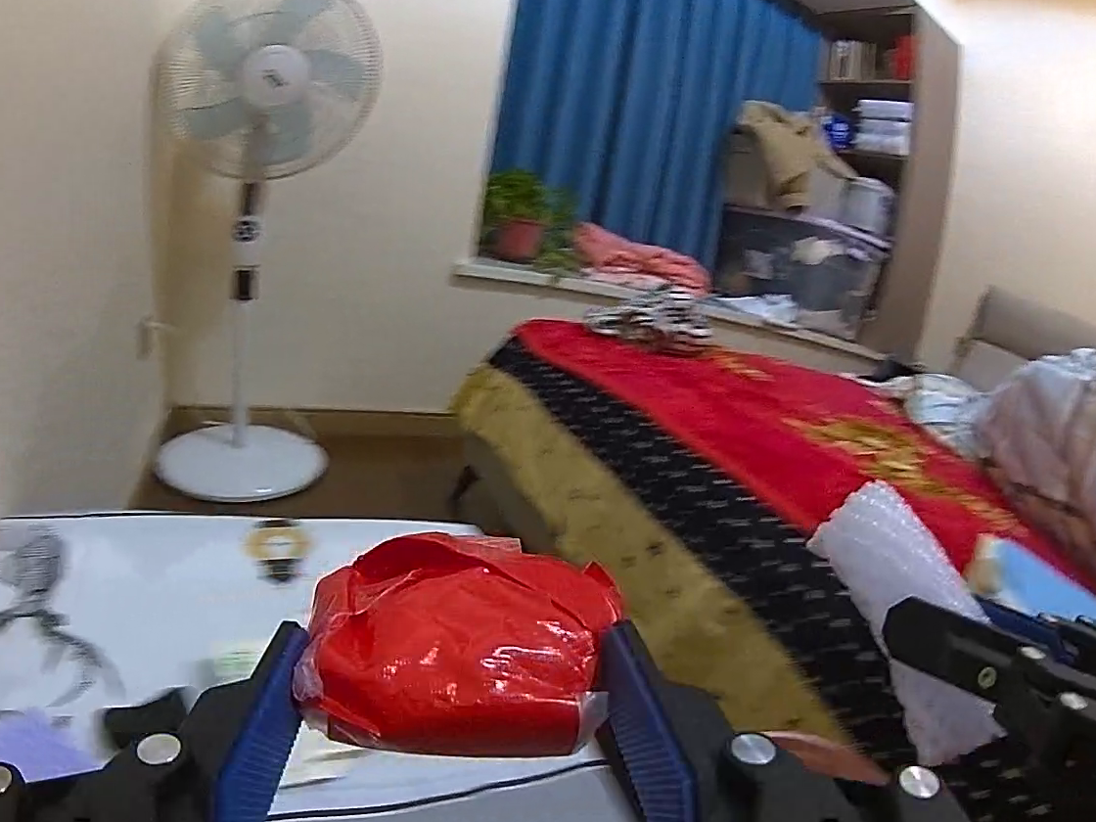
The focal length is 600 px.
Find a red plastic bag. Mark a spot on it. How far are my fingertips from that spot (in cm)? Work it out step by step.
Where the fingertips would meet: pixel (459, 636), depth ≈ 13.1 cm
Red plastic bag: pixel (445, 646), depth ≈ 10.9 cm
Ahead = object depth − fingertip depth = 10.9 − 13.1 = -2.2 cm
Right of the fingertips ≈ -0.3 cm
Down from the fingertips ≈ -0.4 cm
Total distance = √(ahead² + right² + down²) = √((-2.2)² + (-0.3)² + (-0.4)²) = 2.3 cm
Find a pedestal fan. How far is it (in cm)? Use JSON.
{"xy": [271, 68], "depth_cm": 86.0}
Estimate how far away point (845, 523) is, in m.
0.15
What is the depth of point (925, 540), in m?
0.14
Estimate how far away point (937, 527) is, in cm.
48.6
